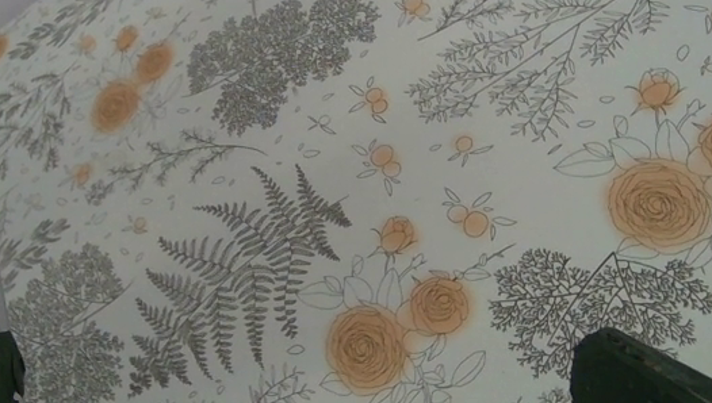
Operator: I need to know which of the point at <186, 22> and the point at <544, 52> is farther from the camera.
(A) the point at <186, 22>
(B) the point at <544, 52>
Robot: A
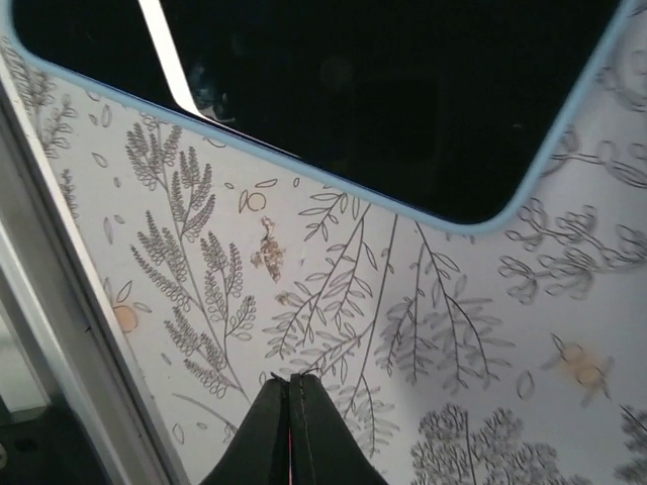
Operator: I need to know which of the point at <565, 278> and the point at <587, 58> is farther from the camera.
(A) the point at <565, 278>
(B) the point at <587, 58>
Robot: A
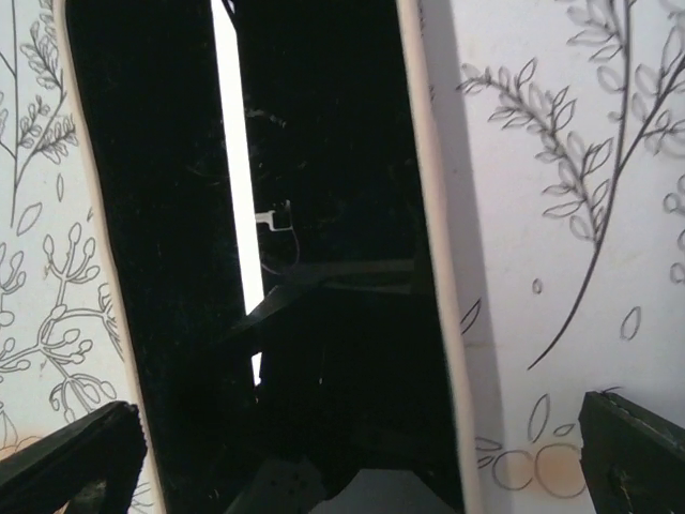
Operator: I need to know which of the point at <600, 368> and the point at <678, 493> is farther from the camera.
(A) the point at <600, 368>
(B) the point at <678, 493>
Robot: A
